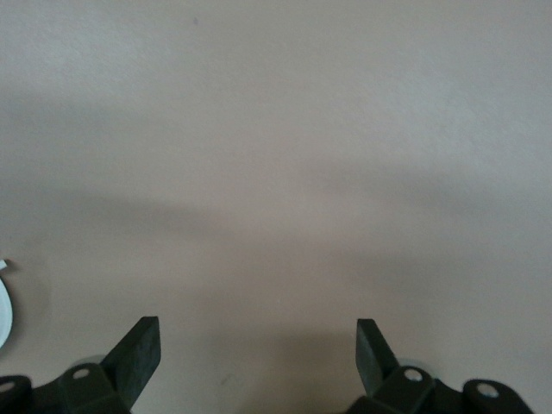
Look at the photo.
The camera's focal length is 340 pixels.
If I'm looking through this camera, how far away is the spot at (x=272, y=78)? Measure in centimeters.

30.6

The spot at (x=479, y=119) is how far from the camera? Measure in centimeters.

32.5

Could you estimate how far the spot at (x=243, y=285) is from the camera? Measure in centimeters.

36.2

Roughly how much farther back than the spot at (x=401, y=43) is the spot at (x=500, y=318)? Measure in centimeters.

8.9

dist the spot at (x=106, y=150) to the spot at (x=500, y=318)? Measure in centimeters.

47.1

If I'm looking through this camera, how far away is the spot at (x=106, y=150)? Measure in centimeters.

31.7

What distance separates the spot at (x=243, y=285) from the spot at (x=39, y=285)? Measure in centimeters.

21.6

